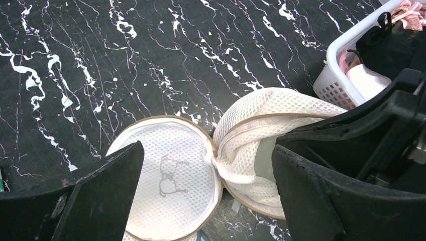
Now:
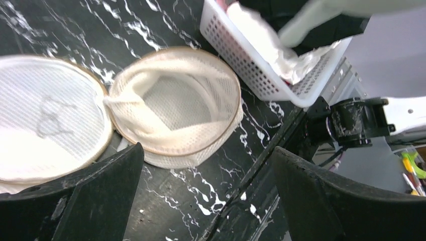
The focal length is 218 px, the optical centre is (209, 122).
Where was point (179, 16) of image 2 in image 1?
[292, 72]
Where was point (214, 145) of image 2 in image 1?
hidden
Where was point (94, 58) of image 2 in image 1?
[215, 114]
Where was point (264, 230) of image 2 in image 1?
out of view
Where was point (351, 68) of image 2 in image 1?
out of view
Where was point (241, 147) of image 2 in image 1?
hidden
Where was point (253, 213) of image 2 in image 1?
out of view
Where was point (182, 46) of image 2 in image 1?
hidden
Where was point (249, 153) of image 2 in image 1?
hidden
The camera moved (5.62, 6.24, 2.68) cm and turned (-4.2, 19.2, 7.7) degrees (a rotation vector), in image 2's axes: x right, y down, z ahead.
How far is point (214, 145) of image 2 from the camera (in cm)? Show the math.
In image 1: hidden, so can't triangulate
Depth ~ 28.1 cm
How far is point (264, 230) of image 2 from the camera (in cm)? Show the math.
In image 1: out of view, so can't triangulate
Depth ~ 38.4 cm
